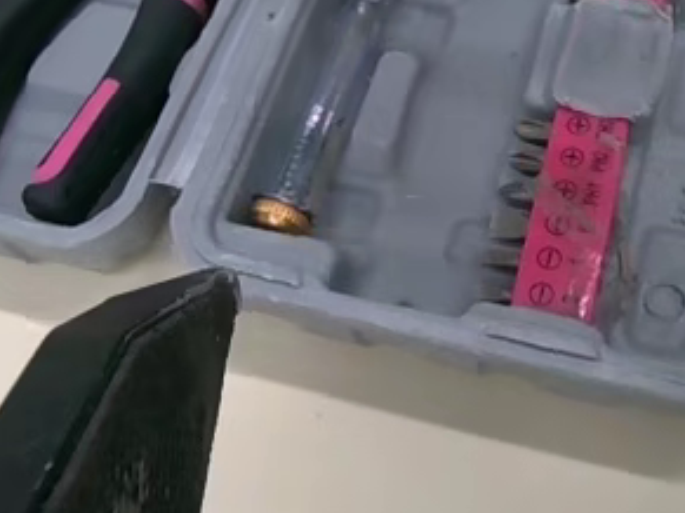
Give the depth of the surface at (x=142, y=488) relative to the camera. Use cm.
About 8 centimeters.
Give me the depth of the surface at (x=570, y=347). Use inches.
About 6 inches.
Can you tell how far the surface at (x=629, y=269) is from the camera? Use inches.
About 7 inches.
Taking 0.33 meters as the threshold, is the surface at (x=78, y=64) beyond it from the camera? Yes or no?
No.
